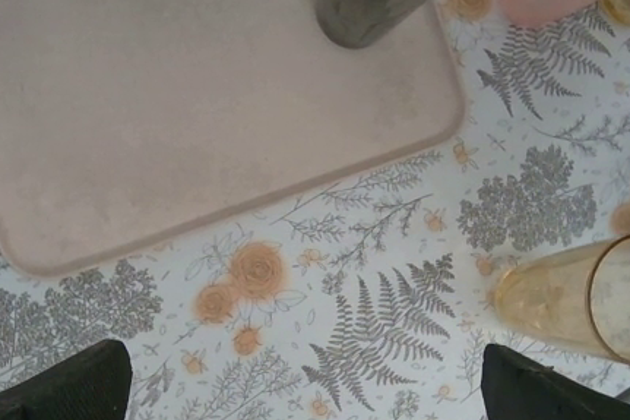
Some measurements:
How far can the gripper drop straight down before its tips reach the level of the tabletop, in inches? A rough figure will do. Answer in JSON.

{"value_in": 12}

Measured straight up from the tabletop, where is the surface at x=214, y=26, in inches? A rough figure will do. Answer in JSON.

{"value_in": 0}

